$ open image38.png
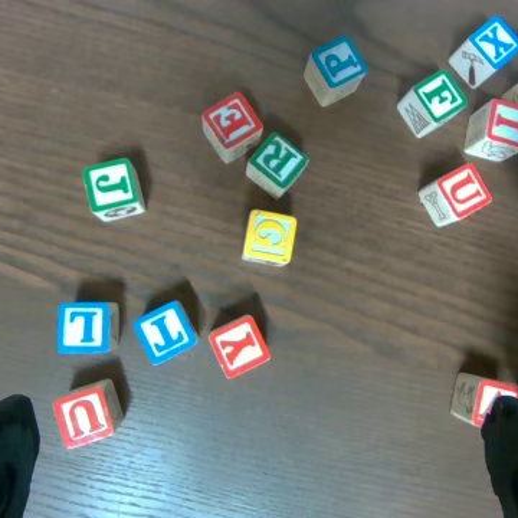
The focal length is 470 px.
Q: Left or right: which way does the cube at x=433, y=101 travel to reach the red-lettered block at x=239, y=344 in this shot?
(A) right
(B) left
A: B
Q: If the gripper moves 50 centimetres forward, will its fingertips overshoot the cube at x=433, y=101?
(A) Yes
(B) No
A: A
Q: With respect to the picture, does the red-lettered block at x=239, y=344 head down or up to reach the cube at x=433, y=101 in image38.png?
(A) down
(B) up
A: B
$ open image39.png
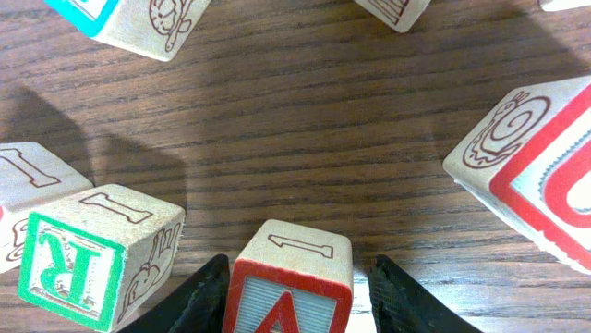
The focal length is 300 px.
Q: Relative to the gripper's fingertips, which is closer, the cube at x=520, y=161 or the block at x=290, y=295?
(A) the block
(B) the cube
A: A
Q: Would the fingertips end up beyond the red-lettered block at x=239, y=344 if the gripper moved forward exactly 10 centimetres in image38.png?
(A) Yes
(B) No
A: B
